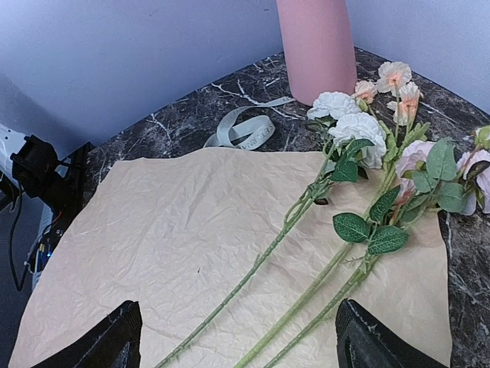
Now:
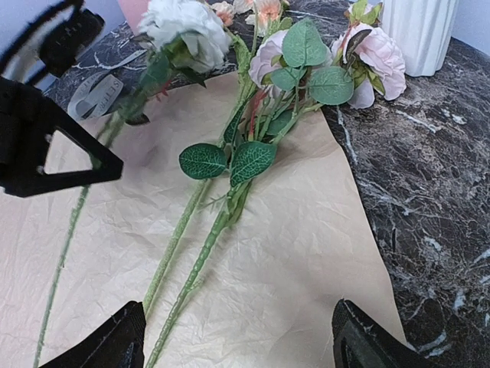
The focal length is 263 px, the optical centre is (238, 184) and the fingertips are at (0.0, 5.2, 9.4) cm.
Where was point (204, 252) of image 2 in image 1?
[338, 295]
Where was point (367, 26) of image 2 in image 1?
[488, 156]
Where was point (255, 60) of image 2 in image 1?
[403, 158]
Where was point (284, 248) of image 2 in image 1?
[390, 306]
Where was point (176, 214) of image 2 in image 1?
[318, 260]
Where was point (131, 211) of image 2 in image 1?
[278, 246]
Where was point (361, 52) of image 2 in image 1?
[479, 176]
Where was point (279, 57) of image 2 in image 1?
[422, 163]
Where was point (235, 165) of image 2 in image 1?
[375, 239]
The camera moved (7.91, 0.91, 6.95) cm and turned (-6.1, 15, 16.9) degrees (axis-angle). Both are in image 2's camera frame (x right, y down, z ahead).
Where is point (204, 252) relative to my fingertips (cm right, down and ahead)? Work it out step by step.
Match in image 1: (338, 295)
Lens distortion: too large to triangulate
Depth: about 17.5 cm
Right of the camera = (x - centre x) * depth / focal length = (204 - 238) * 17.5 / 263 = -2.3 cm
Down from the camera = (y - centre y) * depth / focal length = (252 - 184) * 17.5 / 263 = 4.5 cm
From the fingertips = (right, down, depth) - fingertips = (-2.3, 4.5, 17.5) - (0.0, 5.2, 9.4) = (-2.3, -0.7, 8.1) cm
If I closed now, would that point be between the fingertips? no
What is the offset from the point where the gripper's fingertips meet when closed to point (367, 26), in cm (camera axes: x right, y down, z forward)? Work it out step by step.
Match in image 1: (488, 156)
Lens distortion: noticeable, but triangulation still works here
With the camera's turn undone = (488, 156) rotated by (6.1, -15, -16.9) degrees = (368, 83)
Parallax in y = 83 - 26 = 57 px
Pixels from centre = 83 - 184 = -101 px
Depth = (focal length * move down - pixels from centre * move ahead) / parallax = (263 * 0.91 - (-101) * 6.95) / 57 = (239.33 - (-701.95)) / 57 = 941.28 / 57 = 16.5 cm
Right of the camera: about 10.3 cm
Down from the camera: about -12.5 cm
From the fingertips = (right, down, depth) - fingertips = (10.3, -12.5, 16.5) - (0.0, 5.2, 9.4) = (10.3, -17.7, 7.1) cm
If I closed now, would that point be between the fingertips? no
